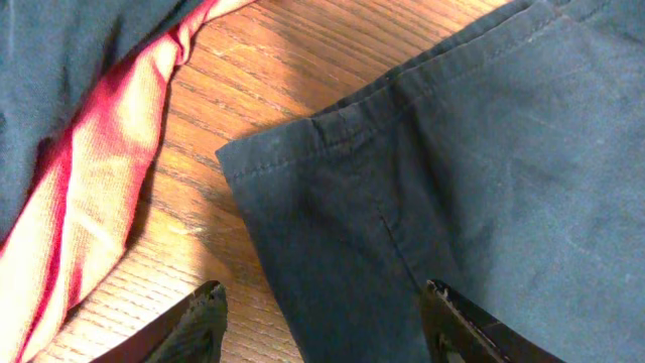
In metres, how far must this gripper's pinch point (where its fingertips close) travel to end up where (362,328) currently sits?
0.039

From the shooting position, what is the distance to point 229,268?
119mm

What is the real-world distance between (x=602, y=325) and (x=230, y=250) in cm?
16.3

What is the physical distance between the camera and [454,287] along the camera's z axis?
0.133 metres

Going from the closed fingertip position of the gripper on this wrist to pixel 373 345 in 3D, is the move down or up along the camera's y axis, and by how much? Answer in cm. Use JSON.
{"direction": "down", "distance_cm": 2.8}

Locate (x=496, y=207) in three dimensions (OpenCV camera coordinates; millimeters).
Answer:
(74, 11, 142)

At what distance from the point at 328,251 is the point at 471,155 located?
76 mm

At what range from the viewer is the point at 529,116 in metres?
0.152

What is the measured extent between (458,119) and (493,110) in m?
0.019

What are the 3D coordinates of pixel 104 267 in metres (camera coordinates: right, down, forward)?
(-0.071, 0.027, 0.104)

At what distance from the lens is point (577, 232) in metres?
0.148

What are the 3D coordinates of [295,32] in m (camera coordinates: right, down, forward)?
(-0.012, -0.063, 0.137)

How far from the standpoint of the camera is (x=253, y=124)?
0.421 ft

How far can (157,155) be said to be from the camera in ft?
0.393

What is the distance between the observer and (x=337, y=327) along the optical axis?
0.403ft

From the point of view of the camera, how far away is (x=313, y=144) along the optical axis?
13.2 cm

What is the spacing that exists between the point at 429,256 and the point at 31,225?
135 millimetres

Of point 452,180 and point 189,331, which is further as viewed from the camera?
point 452,180

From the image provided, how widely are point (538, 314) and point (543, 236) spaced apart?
0.109 ft

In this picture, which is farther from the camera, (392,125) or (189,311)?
(392,125)

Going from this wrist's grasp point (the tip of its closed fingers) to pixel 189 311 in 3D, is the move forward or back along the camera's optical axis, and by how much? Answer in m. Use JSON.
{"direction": "back", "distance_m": 0.022}

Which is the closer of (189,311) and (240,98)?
(189,311)

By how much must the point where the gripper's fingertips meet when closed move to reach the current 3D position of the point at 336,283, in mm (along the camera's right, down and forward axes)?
(5, 5, 30)

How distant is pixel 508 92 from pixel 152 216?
16.1 cm

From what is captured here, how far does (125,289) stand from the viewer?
0.112 meters
